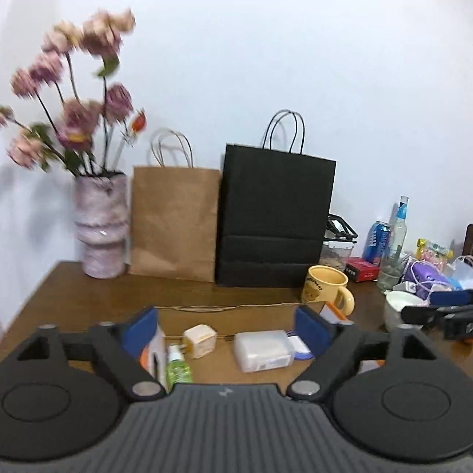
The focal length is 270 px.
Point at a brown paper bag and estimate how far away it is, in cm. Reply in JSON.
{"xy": [174, 202], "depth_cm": 61.9}
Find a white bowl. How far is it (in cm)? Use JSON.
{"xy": [397, 299], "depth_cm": 53.9}
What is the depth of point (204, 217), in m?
0.630
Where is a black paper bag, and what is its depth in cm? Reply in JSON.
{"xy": [275, 196], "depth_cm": 60.0}
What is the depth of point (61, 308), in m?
0.468
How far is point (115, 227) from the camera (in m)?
0.570
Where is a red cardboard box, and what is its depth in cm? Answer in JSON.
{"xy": [358, 270], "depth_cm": 72.4}
